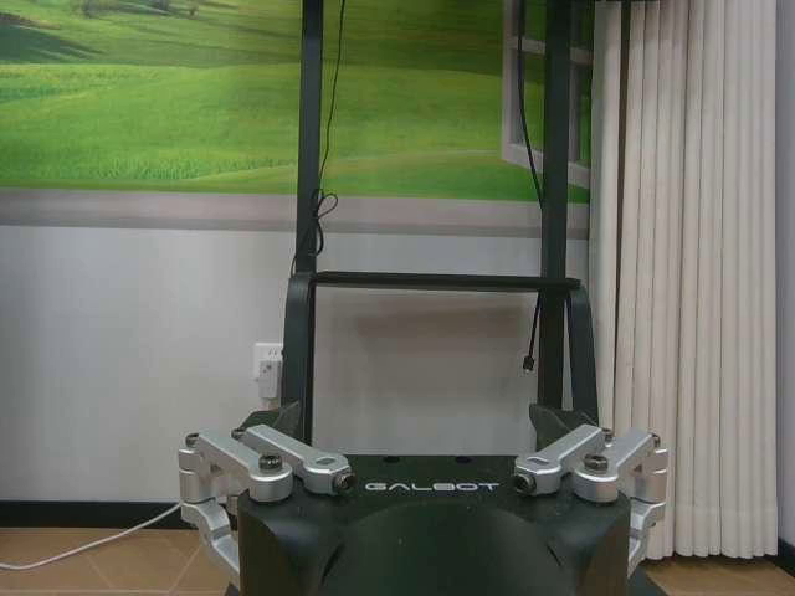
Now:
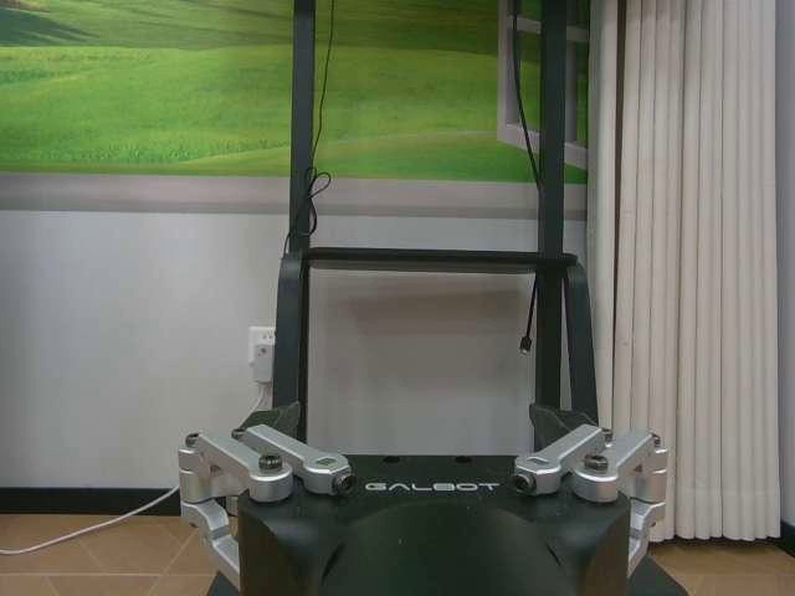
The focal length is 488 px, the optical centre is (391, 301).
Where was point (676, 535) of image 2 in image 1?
[675, 553]
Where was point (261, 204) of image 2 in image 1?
[267, 221]
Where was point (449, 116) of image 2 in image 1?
[453, 135]
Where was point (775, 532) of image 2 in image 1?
[773, 550]
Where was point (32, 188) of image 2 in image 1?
[40, 203]
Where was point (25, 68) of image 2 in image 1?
[34, 86]
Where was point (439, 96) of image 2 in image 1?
[444, 115]
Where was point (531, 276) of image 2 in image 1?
[533, 295]
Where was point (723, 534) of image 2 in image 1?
[722, 552]
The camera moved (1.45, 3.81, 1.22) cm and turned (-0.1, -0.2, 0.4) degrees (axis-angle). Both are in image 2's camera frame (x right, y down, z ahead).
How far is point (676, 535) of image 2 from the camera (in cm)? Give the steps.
Same point in image 1: (675, 553)
Lens distortion: small
Corrected for the turn = (675, 553) rotated by (0.1, 0.2, -0.4) degrees = (679, 550)
Parallax in y = 550 - 535 = 15 px
Pixels from centre = 550 - 301 = 249 px
Depth = (focal length × move down - pixels from centre × move ahead) / parallax = (488 × 3.81 - 249 × 1.22) / 15 = (1859.28 - 303.78) / 15 = 1555.5 / 15 = 103.7 cm
